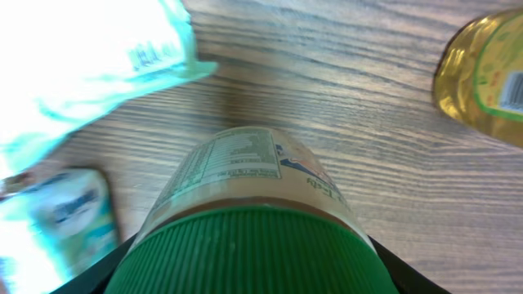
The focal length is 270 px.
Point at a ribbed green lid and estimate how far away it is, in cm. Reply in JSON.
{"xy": [251, 249], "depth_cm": 5.2}
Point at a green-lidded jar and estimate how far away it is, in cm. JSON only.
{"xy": [251, 229], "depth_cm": 5.6}
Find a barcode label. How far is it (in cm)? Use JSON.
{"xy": [511, 100], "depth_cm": 11.0}
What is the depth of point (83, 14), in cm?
11.5
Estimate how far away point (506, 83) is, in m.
0.11
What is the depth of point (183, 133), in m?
0.16
